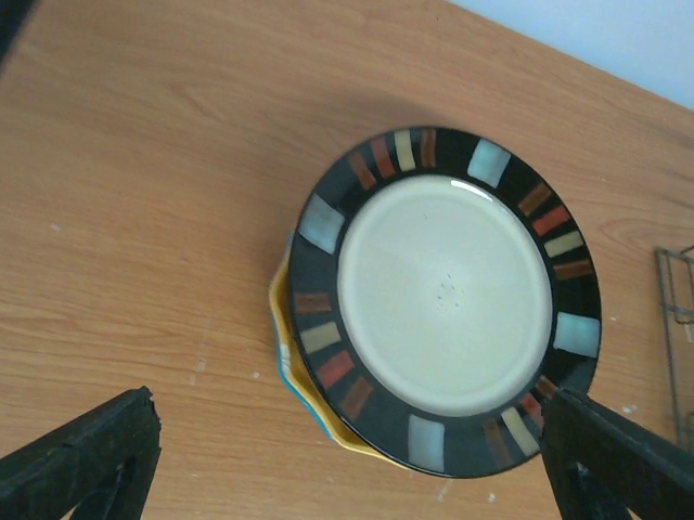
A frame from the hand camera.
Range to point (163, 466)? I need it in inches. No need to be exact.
10 inches
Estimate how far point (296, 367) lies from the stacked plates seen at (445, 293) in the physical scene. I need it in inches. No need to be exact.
4 inches
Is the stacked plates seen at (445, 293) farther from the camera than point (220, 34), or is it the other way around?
point (220, 34)
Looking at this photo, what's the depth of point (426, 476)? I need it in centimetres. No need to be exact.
30 centimetres
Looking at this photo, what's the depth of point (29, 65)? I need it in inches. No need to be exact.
12 inches
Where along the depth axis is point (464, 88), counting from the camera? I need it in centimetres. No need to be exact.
41 centimetres
